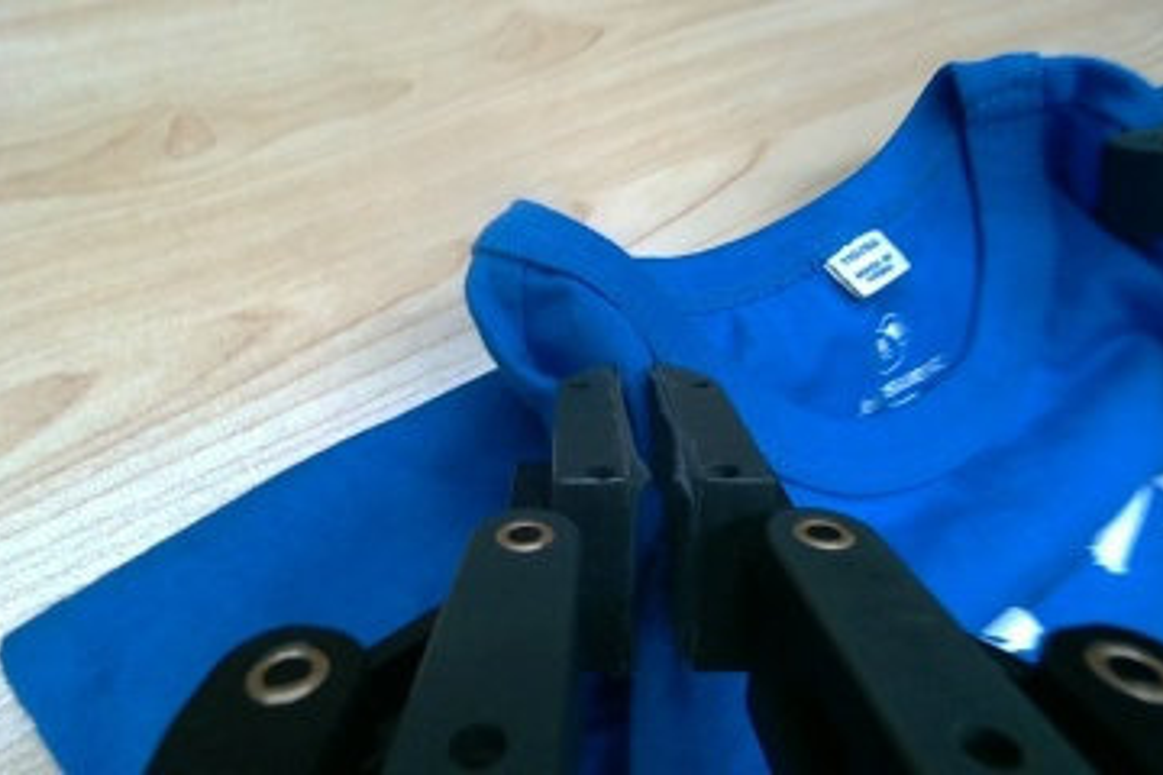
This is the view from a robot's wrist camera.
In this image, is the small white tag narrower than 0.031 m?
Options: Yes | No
Yes
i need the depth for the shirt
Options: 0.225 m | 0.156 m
0.156 m
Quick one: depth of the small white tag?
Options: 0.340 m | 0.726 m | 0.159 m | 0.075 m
0.159 m
